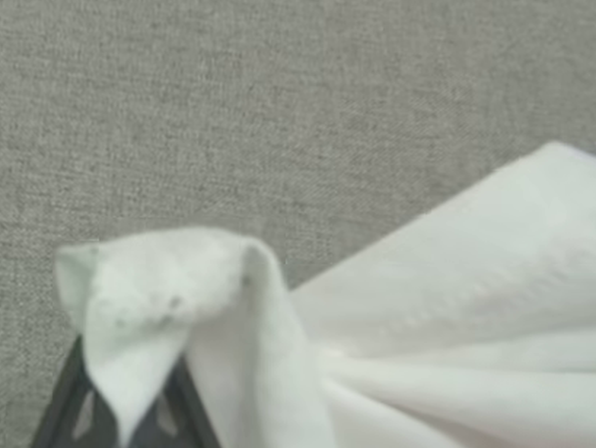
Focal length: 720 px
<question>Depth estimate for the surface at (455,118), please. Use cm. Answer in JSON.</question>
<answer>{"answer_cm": 21.2}</answer>
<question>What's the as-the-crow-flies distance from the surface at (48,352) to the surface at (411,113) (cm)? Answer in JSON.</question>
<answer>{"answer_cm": 11.9}</answer>
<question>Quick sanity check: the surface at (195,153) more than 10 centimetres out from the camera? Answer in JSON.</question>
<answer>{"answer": true}</answer>
